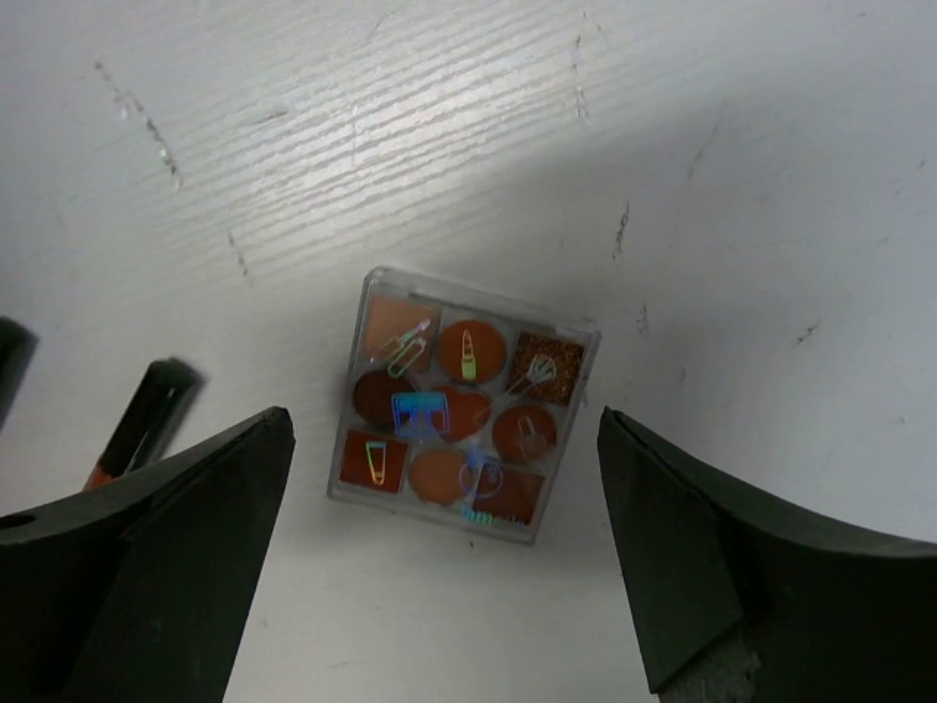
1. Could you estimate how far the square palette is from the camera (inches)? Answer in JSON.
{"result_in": 6.4}
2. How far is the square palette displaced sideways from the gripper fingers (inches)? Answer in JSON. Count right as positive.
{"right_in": 0.2}
